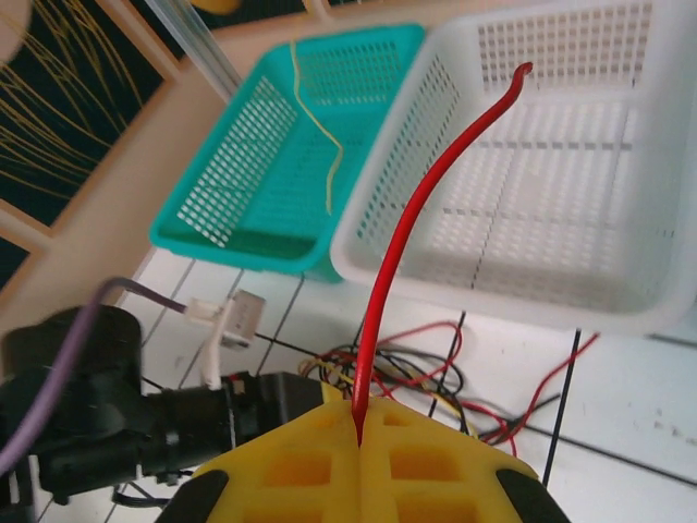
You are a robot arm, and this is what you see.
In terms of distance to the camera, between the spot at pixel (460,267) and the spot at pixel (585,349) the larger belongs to the spot at pixel (460,267).
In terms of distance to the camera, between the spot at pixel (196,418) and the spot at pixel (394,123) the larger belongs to the spot at pixel (394,123).
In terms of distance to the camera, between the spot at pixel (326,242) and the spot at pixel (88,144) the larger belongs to the spot at pixel (88,144).
